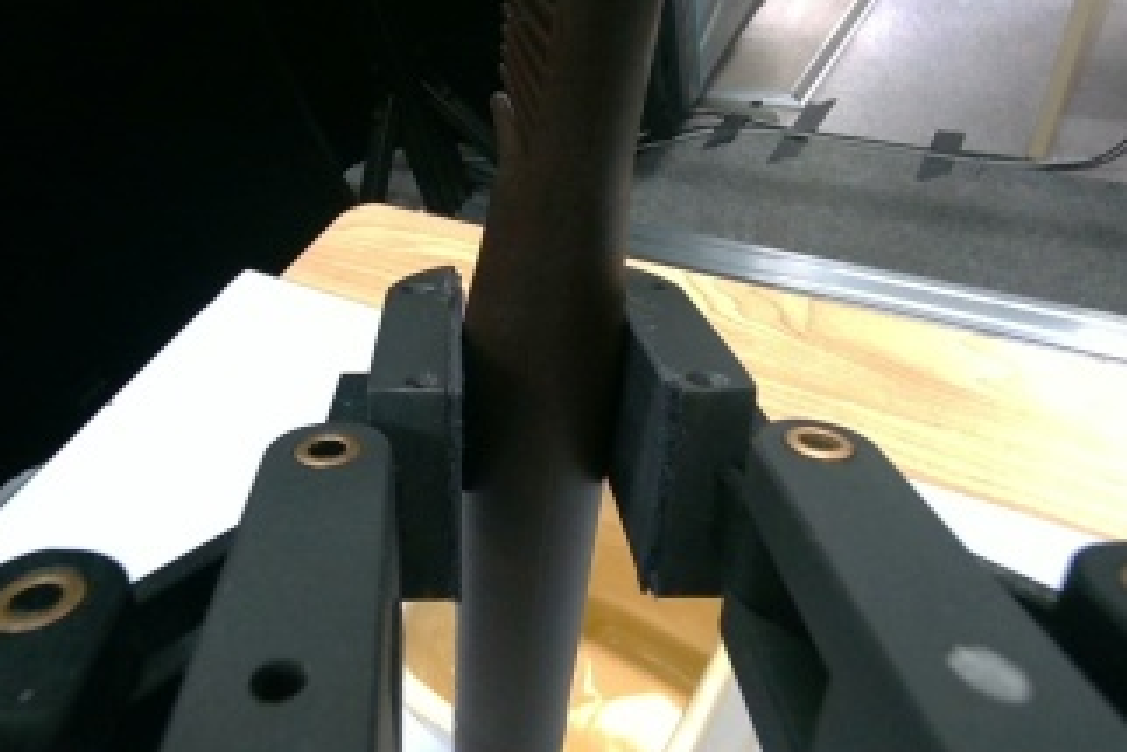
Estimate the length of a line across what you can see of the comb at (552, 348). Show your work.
Real size ≈ 1.9 cm
Edge pixels: (467, 338), (620, 356)
Apparent size = √((620 − 467)² + (356 − 338)²) = 154 px
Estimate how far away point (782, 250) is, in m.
1.337
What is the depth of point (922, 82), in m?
1.538
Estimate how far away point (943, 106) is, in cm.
146.7
